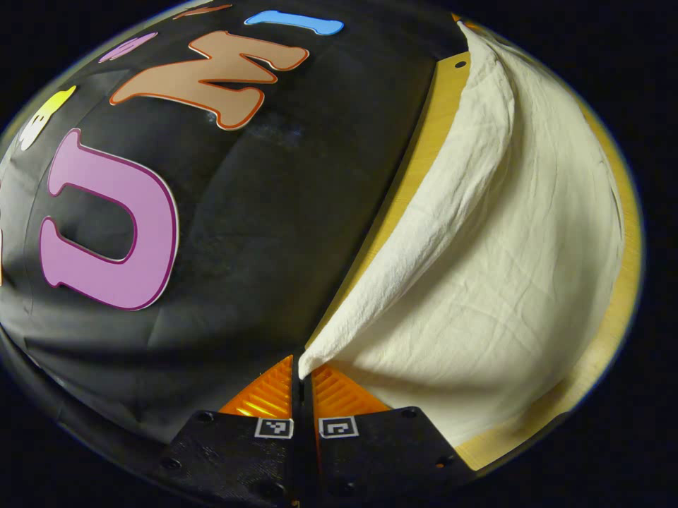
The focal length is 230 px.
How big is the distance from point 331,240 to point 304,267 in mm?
81

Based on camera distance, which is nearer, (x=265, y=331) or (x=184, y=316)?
(x=184, y=316)

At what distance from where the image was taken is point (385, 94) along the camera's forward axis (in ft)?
1.237

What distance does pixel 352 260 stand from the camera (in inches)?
19.97

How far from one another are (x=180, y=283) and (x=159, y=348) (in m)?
0.165

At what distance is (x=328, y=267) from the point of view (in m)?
0.478

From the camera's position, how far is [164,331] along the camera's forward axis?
0.958 feet

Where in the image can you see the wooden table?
(619,310)

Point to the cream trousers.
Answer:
(510,268)

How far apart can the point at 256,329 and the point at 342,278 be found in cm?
22.9

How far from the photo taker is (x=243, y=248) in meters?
0.352

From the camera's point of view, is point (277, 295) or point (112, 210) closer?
point (112, 210)

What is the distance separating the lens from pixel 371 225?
50.7 cm

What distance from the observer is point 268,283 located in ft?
1.326

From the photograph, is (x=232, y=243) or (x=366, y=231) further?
(x=366, y=231)

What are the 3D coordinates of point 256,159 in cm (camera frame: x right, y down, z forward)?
(-12.1, -16.7, 30.4)

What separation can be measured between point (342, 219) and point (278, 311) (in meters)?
0.253

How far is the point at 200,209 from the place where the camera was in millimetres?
282

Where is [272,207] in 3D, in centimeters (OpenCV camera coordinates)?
(-10.9, -8.8, 35.5)
